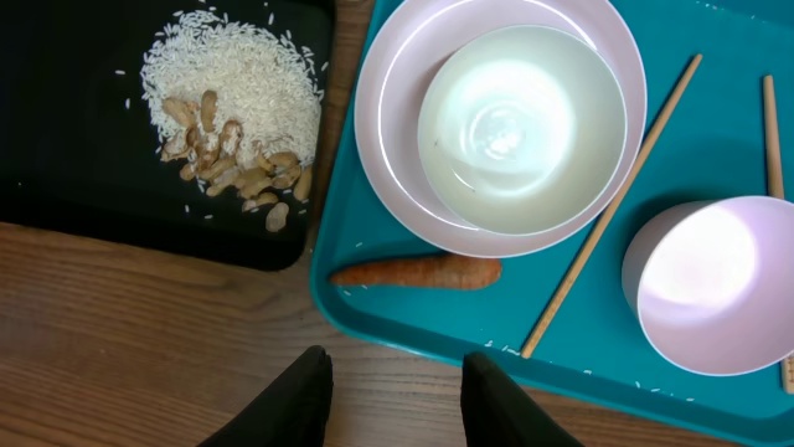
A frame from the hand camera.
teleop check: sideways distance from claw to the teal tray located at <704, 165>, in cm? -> right: 21.4
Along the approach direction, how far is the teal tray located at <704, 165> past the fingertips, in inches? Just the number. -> 7.9
